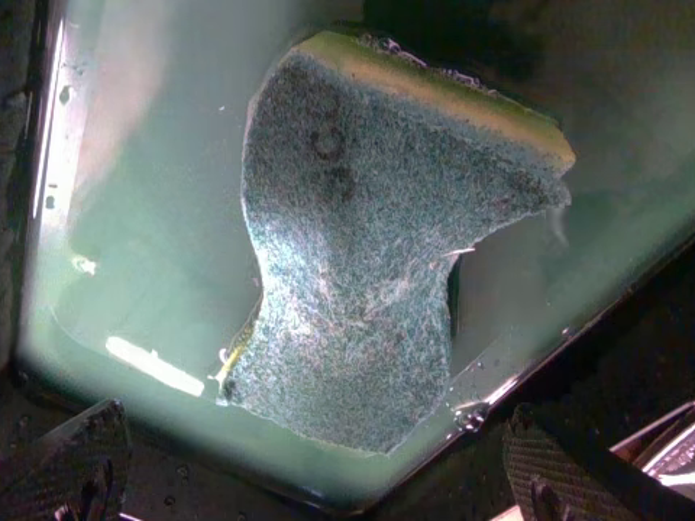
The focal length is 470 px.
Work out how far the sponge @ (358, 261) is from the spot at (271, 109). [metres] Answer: Around 0.038 m.
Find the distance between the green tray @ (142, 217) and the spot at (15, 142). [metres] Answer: Roughly 0.040 m in a straight line.
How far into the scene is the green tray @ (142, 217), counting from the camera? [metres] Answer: The green tray @ (142, 217) sits about 0.146 m away.
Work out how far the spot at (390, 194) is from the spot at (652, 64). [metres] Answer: Roughly 0.069 m.
